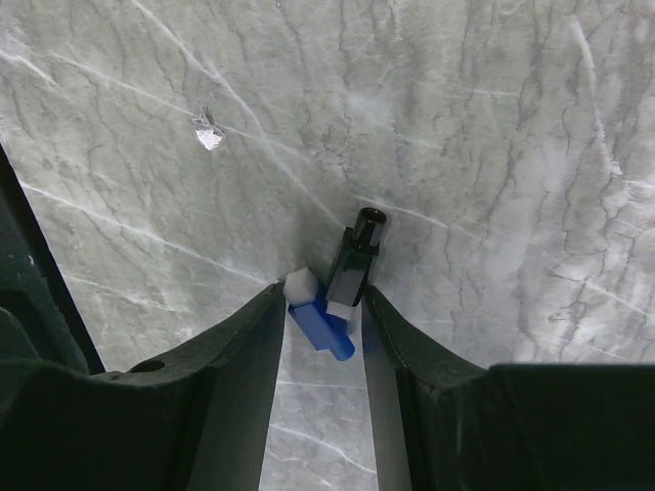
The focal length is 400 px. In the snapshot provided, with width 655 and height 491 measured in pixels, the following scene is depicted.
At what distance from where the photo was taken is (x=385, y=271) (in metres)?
0.144

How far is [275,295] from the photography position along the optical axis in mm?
135

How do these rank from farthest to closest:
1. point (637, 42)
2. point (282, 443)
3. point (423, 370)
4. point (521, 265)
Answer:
point (282, 443) > point (521, 265) > point (637, 42) > point (423, 370)

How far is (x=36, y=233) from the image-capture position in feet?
0.504

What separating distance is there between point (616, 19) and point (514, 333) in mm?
106

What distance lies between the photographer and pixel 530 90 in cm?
10.6

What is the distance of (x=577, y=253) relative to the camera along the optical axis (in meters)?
0.131

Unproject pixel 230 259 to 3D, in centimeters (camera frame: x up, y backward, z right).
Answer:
(-0.6, -14.9, -3.9)

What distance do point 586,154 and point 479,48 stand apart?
0.145ft

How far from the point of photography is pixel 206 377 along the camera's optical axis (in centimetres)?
6.8

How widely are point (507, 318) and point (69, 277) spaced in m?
0.175

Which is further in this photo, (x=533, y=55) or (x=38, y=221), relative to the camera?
(x=38, y=221)

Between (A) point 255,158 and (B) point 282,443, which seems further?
(B) point 282,443

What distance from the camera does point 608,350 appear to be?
6.03 inches

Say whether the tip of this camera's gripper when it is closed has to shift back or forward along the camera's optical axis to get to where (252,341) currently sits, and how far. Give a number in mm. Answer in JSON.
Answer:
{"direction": "back", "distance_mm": 51}

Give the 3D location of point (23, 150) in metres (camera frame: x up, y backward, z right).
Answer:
(0.031, -0.133, -0.104)

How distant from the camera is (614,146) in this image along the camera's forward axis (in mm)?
111

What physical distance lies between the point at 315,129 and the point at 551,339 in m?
0.118

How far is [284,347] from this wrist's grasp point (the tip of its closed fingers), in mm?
39

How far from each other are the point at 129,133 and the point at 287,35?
0.195 ft

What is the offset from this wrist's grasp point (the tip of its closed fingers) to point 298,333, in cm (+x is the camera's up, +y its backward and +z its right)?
(-1.9, -1.8, -1.0)

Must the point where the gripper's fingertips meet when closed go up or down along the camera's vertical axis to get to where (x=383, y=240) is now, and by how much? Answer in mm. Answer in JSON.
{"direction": "up", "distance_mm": 19}

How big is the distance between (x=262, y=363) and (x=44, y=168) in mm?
102

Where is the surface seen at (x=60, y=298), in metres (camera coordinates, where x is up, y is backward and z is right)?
(-0.024, -0.171, -0.118)

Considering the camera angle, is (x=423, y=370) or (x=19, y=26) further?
(x=19, y=26)

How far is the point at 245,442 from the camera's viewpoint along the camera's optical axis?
0.092m

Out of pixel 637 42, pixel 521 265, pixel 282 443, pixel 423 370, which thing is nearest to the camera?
pixel 423 370
